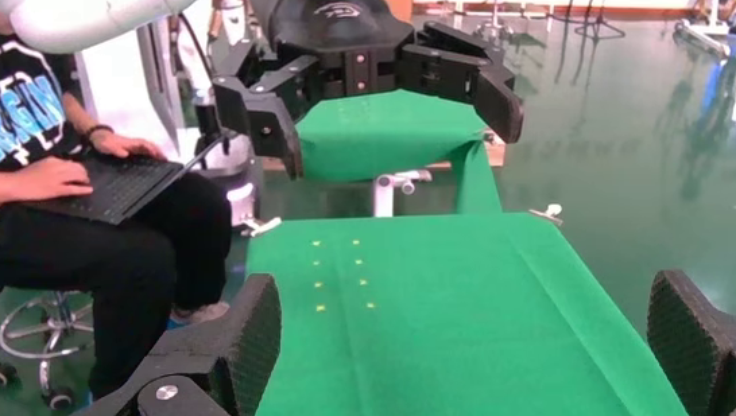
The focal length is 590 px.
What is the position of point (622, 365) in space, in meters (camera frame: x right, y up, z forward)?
(0.359, -0.223, 0.785)

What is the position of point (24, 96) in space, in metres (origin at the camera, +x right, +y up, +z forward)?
(-0.698, 0.226, 1.299)

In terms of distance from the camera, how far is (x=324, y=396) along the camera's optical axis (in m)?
0.762

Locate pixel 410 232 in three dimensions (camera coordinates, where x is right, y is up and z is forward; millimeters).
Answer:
(84, -48, 1133)

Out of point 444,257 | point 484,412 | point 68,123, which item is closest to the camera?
point 484,412

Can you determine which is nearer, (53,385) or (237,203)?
(53,385)

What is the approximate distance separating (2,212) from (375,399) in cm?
89.7

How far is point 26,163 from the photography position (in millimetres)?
1309

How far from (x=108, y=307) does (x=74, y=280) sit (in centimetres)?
8.9

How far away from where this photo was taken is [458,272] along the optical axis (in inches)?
39.49

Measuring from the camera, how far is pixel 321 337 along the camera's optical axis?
867 mm

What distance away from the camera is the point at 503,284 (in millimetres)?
965

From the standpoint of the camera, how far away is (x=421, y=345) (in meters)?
0.843

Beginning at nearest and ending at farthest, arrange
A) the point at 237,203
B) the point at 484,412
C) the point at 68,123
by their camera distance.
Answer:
the point at 484,412
the point at 68,123
the point at 237,203

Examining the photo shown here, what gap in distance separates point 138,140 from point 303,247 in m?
0.677

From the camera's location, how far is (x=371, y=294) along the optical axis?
3.147ft

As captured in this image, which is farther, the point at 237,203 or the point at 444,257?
the point at 237,203

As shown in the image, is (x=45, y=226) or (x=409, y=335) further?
(x=45, y=226)

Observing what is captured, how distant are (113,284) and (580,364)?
37.99 inches

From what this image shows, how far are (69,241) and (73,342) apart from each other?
589mm

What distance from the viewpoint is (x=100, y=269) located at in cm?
125.9

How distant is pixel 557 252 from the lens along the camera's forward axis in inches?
41.27

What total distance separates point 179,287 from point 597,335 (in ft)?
3.759
